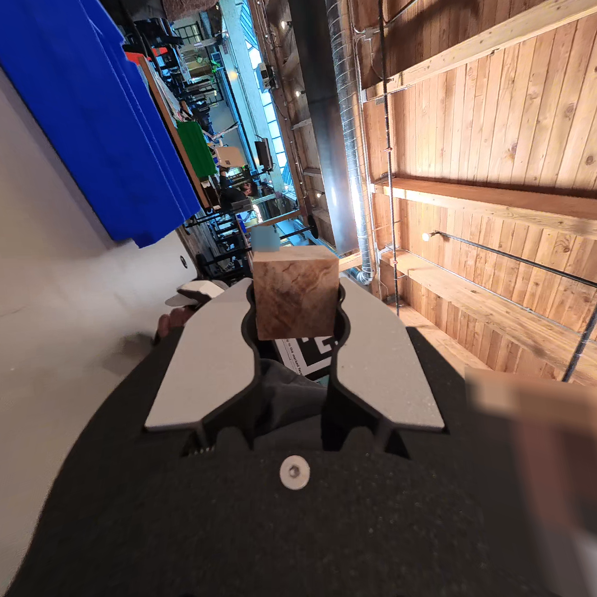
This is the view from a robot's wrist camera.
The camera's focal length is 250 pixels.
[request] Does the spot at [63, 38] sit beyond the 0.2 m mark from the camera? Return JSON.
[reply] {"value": true}
